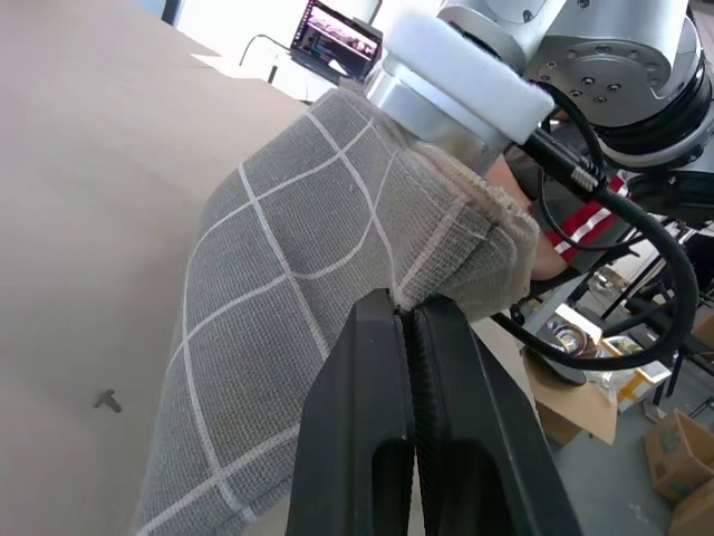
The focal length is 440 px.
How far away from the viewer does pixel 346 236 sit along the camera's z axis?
0.13 meters

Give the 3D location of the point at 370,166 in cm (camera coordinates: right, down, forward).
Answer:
(0.4, -3.0, 12.7)

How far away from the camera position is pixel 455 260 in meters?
0.08

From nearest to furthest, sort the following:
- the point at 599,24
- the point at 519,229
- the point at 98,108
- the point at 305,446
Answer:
the point at 305,446, the point at 519,229, the point at 599,24, the point at 98,108

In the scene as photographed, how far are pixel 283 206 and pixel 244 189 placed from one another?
23 millimetres

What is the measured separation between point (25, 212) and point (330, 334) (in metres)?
0.16

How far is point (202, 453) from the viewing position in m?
0.10

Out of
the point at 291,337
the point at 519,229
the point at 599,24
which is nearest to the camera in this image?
the point at 519,229

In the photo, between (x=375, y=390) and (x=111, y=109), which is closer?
(x=375, y=390)

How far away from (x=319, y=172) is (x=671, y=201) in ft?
0.82

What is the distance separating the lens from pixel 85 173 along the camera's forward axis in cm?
22.8

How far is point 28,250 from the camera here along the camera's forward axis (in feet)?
0.55

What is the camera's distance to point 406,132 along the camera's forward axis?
0.374 ft

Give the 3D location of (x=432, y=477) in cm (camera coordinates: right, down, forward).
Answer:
(1.1, 3.0, 6.3)

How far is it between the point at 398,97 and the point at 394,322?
60 mm

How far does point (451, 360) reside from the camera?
0.07m

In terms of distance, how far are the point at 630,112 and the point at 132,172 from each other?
26.9 centimetres

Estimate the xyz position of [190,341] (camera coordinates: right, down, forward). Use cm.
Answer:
(-4.8, 2.0, 12.5)

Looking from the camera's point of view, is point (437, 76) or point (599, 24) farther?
point (599, 24)

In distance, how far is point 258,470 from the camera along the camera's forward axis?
0.320 ft

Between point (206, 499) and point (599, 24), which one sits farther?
point (599, 24)

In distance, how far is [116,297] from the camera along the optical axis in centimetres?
16.7

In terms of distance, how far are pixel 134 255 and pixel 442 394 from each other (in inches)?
6.75
